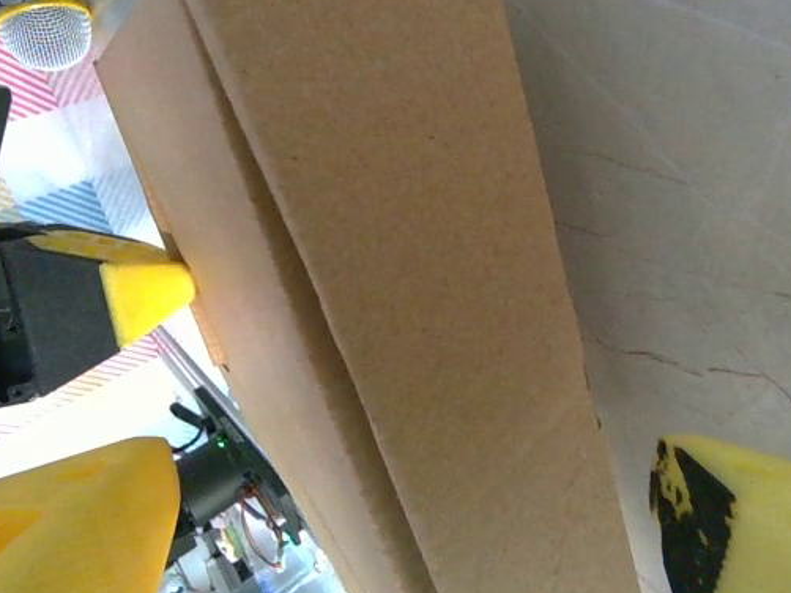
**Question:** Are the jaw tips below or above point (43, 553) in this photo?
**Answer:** Above.

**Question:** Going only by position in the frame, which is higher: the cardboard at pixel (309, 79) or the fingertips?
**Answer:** The cardboard at pixel (309, 79).

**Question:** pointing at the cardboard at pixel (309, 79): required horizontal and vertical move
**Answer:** Left 0.012 meters, then up 0.057 meters.

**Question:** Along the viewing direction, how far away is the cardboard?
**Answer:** Around 0.072 meters.

